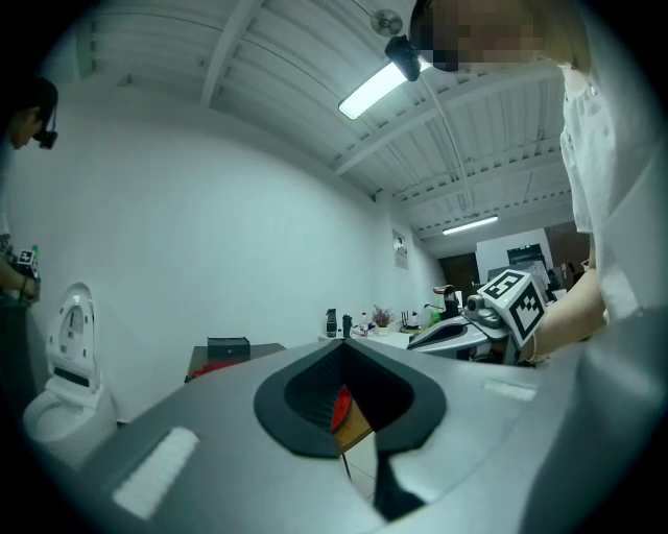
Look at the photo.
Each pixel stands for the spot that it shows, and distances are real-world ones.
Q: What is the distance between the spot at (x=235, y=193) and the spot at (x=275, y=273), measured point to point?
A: About 70 cm.
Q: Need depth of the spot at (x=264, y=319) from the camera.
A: About 106 cm.
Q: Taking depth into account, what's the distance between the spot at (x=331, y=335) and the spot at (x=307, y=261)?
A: About 69 cm.
